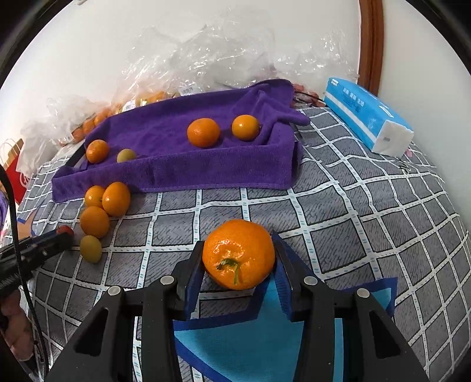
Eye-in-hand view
Provide the 3D position vector of the mandarin in the camera's frame, axes x right, y down, z forward, in m.
[0.000, 0.027, 0.088]

